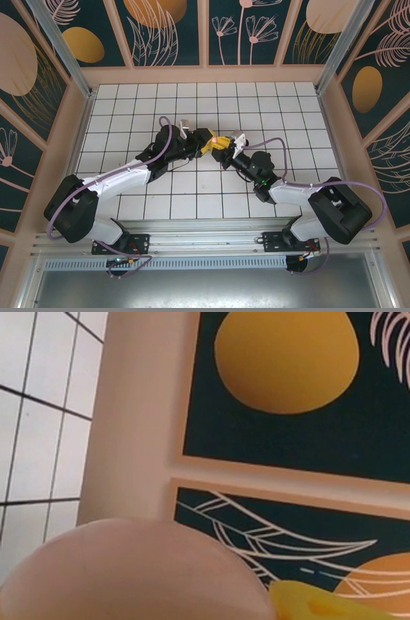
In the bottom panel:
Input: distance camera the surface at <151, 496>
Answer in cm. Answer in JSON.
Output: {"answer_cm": 70.2}
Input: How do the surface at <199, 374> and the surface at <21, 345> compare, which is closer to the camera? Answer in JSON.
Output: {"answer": "surface at <21, 345>"}
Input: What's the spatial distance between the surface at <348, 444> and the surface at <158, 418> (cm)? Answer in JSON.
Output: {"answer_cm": 24.3}
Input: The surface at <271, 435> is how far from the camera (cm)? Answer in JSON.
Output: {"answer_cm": 69.3}
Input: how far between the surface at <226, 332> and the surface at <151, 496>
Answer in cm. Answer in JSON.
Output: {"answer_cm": 24.3}
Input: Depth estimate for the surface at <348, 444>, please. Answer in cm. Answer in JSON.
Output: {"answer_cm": 68.4}
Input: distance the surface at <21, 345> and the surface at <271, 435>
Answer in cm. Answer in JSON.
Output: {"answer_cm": 36.0}
